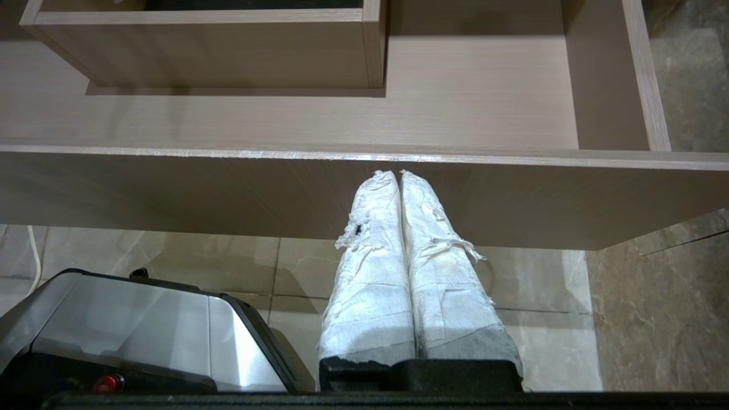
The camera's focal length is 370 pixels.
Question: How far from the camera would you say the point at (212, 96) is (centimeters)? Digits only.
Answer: 49

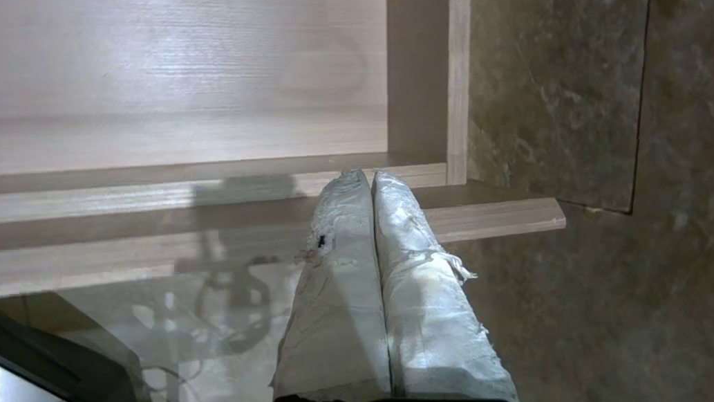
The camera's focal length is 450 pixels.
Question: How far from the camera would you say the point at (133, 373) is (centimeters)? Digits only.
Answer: 61

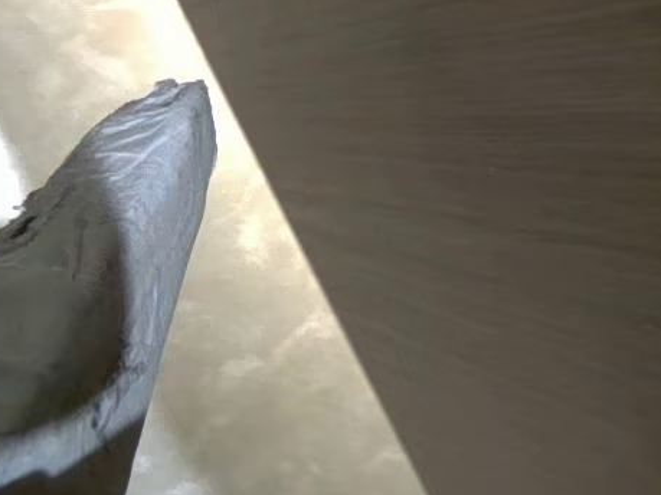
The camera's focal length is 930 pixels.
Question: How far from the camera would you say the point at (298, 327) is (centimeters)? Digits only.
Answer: 56

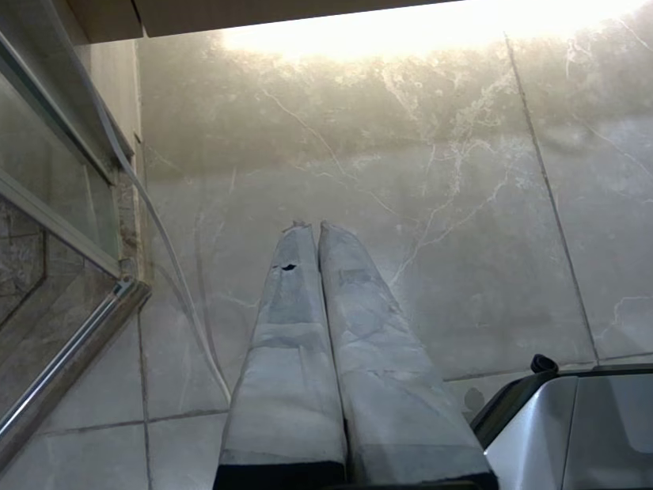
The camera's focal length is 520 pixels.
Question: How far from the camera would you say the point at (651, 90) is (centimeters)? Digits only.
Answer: 72

